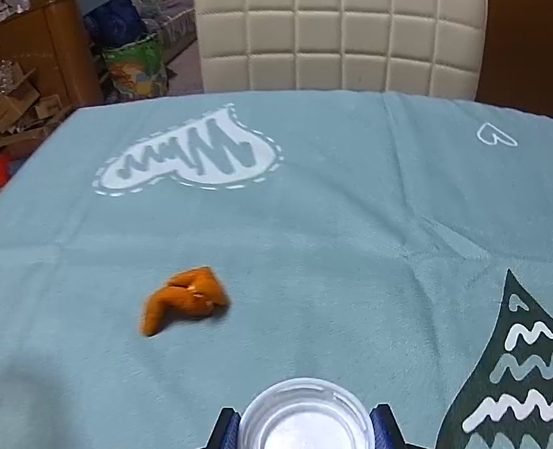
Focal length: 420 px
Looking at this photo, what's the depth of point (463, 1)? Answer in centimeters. That's 45.7 centimeters.
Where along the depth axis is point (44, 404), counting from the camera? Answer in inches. Maybe 7.4 inches.
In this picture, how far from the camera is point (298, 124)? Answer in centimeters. Maybe 38.8 centimeters.
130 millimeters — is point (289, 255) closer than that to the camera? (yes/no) No
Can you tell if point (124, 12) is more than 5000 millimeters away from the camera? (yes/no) No
